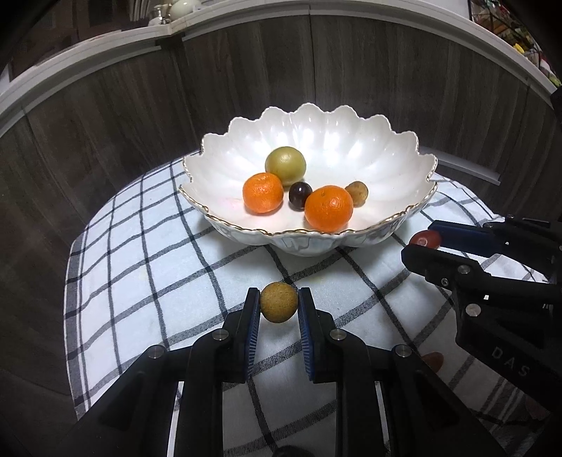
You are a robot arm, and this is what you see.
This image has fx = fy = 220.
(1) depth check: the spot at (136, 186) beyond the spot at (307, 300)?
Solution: Yes.
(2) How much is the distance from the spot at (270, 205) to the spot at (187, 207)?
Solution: The 3D distance between the spot at (270, 205) and the spot at (187, 207) comes to 0.124 meters.
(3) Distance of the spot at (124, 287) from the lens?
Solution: In camera coordinates, the spot at (124, 287) has a depth of 0.193 meters.
